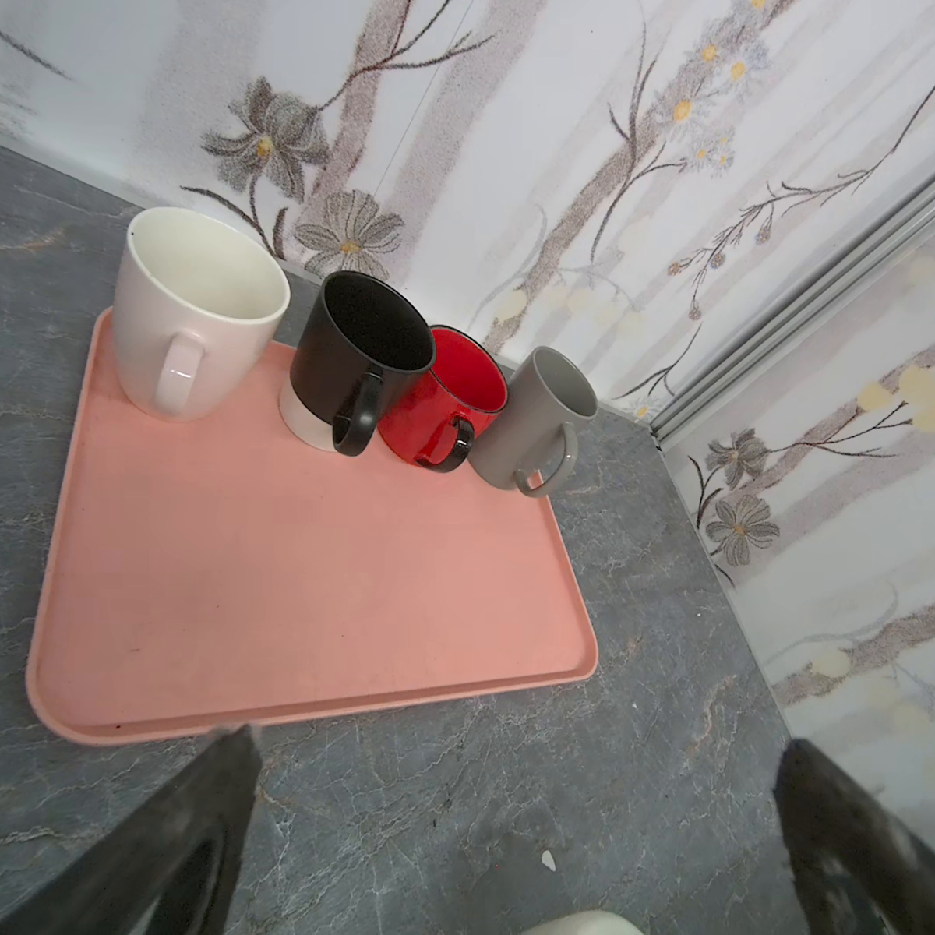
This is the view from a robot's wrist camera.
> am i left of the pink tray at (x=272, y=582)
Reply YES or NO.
NO
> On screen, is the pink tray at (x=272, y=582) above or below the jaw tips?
Above
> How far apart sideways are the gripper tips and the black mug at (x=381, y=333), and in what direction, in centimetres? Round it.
Left 10 cm
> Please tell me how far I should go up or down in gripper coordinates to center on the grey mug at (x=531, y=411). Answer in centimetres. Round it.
Down 8 cm
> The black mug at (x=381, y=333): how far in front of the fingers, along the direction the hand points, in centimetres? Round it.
34 cm
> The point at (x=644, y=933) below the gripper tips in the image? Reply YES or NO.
YES
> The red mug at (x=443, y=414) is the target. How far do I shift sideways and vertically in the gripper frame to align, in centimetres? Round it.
Left 5 cm / down 6 cm
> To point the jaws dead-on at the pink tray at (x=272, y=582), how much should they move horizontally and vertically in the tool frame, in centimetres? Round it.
Left 15 cm / down 12 cm
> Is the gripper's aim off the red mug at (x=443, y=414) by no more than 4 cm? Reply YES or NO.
NO
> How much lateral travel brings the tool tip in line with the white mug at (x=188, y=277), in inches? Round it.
Left 8 in
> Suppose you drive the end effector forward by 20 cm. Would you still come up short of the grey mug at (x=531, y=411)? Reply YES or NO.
YES
